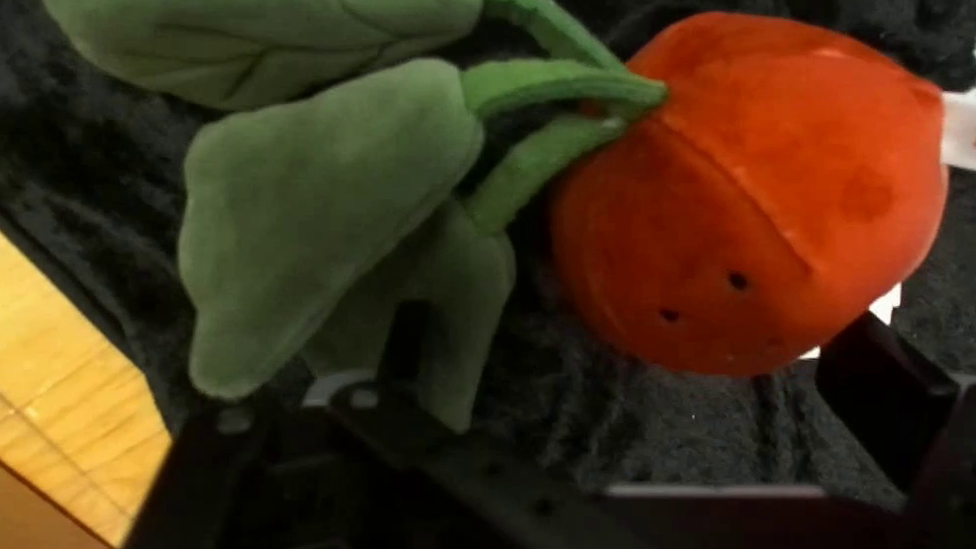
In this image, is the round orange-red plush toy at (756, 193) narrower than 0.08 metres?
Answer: yes
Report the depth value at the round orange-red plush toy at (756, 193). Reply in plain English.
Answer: The round orange-red plush toy at (756, 193) has a depth from the camera of 13.0 centimetres.
